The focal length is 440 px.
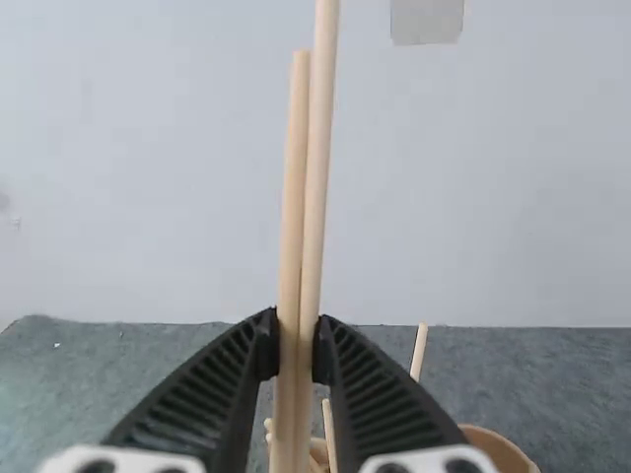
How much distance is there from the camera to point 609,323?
0.517 metres

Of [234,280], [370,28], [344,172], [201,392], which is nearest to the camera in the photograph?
[201,392]

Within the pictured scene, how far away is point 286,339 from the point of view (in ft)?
0.409

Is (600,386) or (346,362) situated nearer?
(346,362)

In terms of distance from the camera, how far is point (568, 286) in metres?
0.497

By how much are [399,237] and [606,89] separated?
9.06 inches

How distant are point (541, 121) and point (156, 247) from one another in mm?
446

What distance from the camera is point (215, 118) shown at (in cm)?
43.6

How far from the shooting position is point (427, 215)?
0.468 m

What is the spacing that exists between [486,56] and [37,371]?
635 mm

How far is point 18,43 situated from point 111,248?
24.8 centimetres

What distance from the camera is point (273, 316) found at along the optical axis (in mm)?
124

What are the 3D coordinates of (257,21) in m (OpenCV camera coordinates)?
(-0.057, -0.182, 0.376)

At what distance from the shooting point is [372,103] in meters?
0.404

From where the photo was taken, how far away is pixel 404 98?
0.397 m

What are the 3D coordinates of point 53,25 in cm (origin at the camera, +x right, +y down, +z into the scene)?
(-24.5, -19.1, 40.0)

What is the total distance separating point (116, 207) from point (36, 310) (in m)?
0.270

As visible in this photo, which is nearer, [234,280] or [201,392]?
[201,392]

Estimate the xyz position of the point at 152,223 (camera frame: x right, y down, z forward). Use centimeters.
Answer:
(-20.6, -1.7, 53.0)

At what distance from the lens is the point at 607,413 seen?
0.414 m

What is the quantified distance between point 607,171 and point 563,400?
222mm

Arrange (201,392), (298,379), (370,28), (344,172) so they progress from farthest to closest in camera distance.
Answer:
(344,172)
(370,28)
(298,379)
(201,392)

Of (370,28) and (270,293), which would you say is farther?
(270,293)
